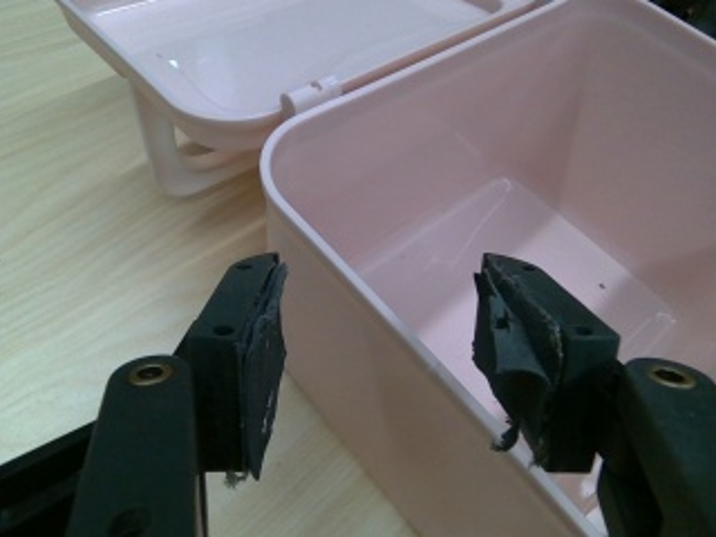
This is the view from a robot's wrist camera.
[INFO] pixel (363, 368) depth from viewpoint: 6.1 in
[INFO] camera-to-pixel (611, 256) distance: 12.2 in
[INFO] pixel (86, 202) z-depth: 10.7 in
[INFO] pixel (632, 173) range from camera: 10.8 in
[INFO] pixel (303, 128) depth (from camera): 6.5 in
